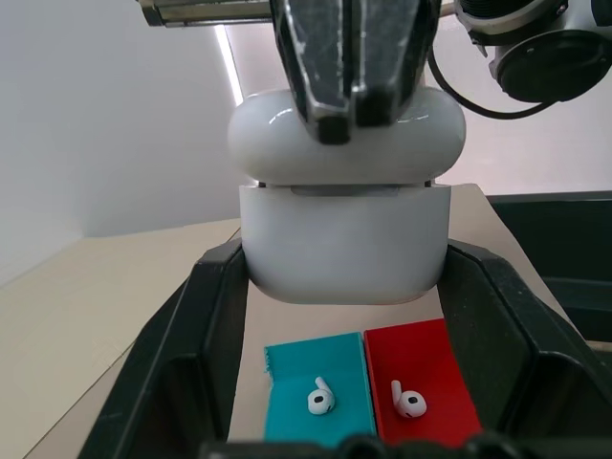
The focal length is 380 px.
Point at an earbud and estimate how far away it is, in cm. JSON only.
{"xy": [408, 402], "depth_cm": 22.5}
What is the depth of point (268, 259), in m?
0.087
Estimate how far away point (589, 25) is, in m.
0.211
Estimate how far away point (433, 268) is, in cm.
8.6
